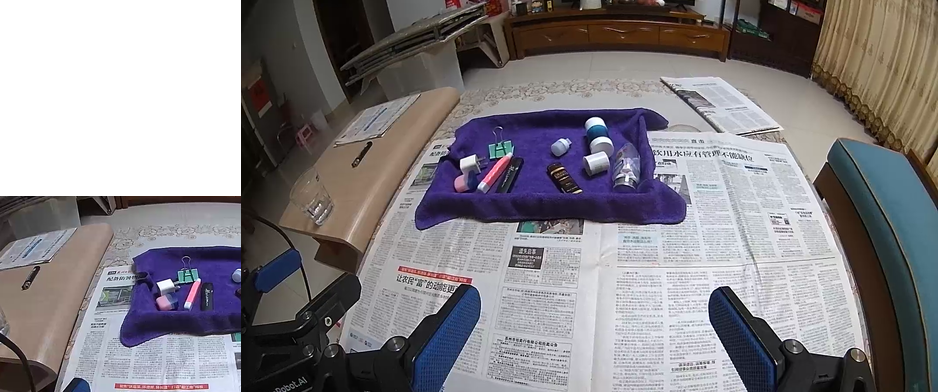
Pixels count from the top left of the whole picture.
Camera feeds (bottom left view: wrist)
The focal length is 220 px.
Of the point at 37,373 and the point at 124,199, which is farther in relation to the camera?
the point at 124,199

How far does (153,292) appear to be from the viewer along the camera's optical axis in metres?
0.425

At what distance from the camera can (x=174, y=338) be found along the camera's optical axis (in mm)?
337

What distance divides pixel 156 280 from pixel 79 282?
0.166 m

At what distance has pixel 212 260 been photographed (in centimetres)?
46.3

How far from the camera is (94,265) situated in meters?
0.534

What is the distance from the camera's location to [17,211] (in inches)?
56.40

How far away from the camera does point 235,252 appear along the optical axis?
44.0 centimetres

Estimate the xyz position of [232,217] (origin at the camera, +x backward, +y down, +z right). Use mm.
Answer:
(-1634, -699, 930)

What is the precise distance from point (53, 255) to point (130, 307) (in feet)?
0.989

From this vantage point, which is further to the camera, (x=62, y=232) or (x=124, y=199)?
(x=124, y=199)

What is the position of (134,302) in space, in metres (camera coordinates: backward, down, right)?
(-0.375, 0.015, 0.024)

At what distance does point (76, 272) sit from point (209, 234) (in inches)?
15.25

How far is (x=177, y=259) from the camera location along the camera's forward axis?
1.571 ft

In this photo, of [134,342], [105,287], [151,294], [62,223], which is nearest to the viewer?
[134,342]

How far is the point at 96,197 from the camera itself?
207.3 centimetres

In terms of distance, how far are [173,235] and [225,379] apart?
1.503 feet
